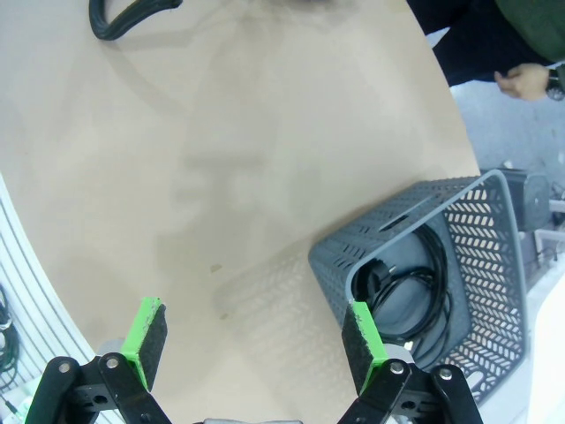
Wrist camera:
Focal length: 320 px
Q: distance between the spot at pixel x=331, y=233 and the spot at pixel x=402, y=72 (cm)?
23.8
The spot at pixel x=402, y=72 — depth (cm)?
38.2
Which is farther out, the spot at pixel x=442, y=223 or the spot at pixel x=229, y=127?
spot at pixel x=442, y=223
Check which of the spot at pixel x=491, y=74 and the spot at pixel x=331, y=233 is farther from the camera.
spot at pixel x=491, y=74
